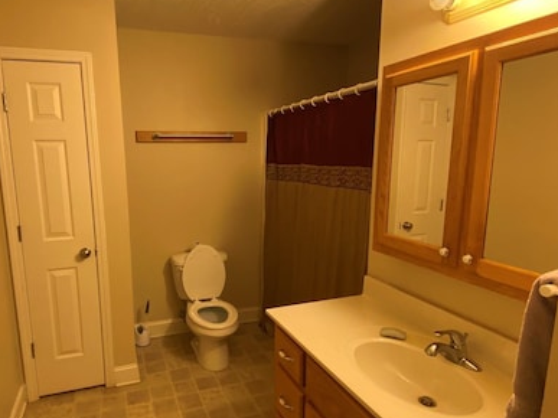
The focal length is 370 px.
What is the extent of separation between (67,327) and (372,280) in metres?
1.85

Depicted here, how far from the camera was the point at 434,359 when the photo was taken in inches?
53.3

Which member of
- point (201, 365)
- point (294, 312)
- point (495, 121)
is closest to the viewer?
point (495, 121)

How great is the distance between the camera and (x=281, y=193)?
9.41 feet

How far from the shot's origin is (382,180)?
1.74 m

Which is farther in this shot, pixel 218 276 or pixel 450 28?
pixel 218 276

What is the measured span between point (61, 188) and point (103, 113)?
1.68 feet

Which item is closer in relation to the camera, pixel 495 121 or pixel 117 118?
pixel 495 121

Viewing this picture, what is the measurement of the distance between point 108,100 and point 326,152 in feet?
4.41

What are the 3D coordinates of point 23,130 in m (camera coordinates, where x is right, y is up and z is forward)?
(-1.46, 0.45, 1.89)

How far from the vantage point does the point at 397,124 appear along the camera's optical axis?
1.67 metres

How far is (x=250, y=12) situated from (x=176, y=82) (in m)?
0.78

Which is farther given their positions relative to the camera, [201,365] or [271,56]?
[271,56]

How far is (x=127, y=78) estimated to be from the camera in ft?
8.64

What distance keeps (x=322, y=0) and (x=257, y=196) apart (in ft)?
5.03

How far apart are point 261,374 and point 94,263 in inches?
54.8

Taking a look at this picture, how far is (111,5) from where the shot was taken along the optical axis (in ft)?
6.49

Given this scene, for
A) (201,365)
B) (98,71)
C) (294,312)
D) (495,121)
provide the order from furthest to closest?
(201,365) → (98,71) → (294,312) → (495,121)

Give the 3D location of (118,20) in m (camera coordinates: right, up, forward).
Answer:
(-1.12, 1.29, 2.41)

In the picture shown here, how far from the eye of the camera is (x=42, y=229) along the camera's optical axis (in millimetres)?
1990

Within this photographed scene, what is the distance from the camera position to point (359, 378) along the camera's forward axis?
1192 millimetres

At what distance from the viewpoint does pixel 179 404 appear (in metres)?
2.18

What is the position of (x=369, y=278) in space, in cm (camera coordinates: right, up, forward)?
(41, -34, 185)
